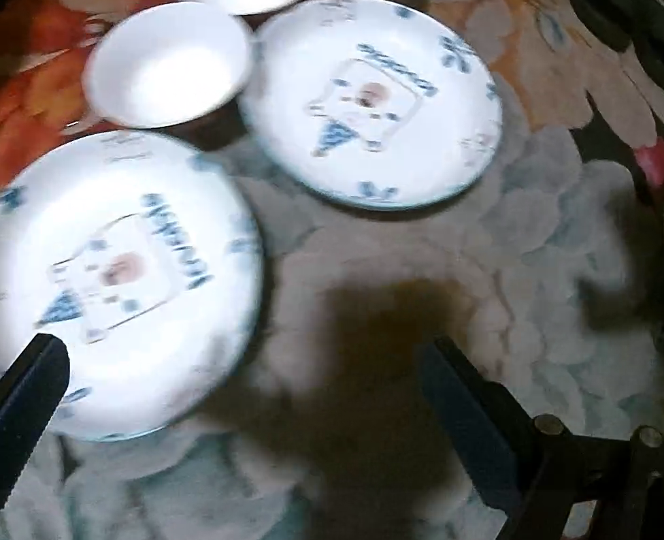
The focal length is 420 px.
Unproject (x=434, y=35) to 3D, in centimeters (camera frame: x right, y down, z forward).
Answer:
(9.0, -18.1, 29.1)

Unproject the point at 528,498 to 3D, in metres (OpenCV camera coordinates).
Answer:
(0.037, 0.041, 0.061)

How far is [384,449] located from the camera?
0.236 m

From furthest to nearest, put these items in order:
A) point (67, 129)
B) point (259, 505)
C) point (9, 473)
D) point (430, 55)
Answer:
1. point (430, 55)
2. point (67, 129)
3. point (259, 505)
4. point (9, 473)

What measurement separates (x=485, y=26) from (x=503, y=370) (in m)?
0.313

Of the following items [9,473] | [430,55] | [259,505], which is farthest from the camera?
[430,55]

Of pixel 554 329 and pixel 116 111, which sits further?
pixel 554 329

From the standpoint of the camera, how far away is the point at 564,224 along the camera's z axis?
294mm

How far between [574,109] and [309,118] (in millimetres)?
260

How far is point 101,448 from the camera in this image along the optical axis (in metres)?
0.211

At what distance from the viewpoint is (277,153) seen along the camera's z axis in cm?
24.3

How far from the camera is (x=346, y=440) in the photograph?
9.27 inches

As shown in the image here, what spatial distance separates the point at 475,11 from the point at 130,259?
39.4 centimetres

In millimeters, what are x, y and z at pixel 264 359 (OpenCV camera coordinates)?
(-39, 53, 242)

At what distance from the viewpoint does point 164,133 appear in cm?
23.1

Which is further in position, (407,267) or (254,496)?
(407,267)

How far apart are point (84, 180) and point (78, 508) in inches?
8.59

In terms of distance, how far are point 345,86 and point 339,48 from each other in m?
0.039

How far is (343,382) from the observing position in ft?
0.802

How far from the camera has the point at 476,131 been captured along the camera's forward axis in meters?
0.278

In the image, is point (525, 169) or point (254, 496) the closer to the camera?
point (254, 496)

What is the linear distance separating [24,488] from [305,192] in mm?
280

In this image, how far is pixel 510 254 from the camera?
0.921 ft
